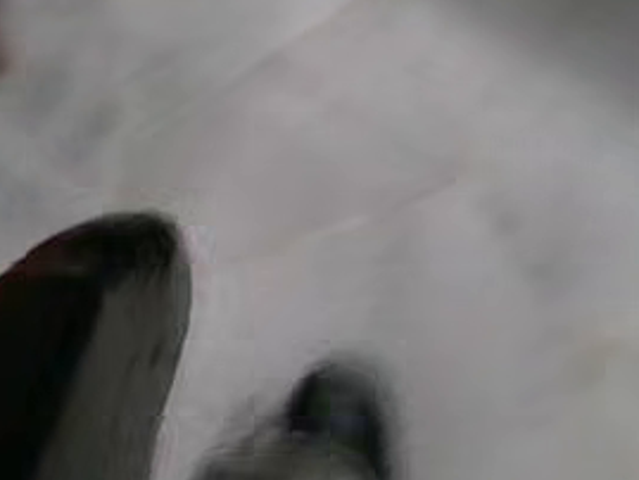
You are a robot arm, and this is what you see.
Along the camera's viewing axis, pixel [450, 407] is 629 millimetres out.
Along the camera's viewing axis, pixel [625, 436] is 619 millimetres out.
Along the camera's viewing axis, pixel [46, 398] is 65 millimetres out.
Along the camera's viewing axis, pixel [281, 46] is 668 millimetres out.
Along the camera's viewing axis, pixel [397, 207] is 638 millimetres out.
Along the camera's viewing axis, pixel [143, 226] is 95 millimetres out.
